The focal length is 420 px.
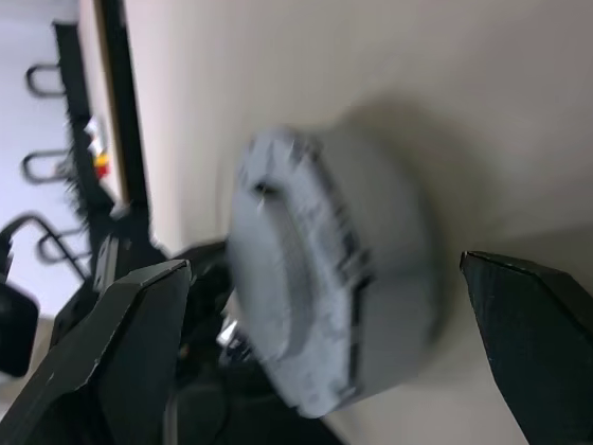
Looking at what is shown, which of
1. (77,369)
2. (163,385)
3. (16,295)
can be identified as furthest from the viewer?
(16,295)

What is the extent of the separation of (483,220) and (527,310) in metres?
0.026

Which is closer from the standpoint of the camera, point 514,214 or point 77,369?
point 77,369

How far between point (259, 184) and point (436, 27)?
62 millimetres

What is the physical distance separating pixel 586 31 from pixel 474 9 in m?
0.026

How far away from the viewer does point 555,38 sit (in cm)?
8.4

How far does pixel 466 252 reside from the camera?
0.092m

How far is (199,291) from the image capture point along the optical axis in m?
0.187

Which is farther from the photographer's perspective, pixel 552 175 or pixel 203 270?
pixel 203 270

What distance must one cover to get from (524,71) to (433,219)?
3.8cm

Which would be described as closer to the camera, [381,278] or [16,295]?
[381,278]

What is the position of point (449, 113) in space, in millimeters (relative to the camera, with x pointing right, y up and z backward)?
(37, 26, -103)

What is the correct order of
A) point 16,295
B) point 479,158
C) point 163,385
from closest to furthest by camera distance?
point 163,385 → point 479,158 → point 16,295

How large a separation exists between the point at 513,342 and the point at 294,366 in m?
0.063

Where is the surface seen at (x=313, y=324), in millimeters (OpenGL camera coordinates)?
(4, -26, -106)

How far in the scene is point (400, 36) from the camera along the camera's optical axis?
11.6cm

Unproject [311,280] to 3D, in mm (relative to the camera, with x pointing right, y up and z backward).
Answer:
(4, -14, -103)

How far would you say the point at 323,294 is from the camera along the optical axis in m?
0.098

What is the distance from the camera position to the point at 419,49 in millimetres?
111

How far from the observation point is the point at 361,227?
0.308 ft

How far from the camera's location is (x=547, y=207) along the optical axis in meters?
0.090

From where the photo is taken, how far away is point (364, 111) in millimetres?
133
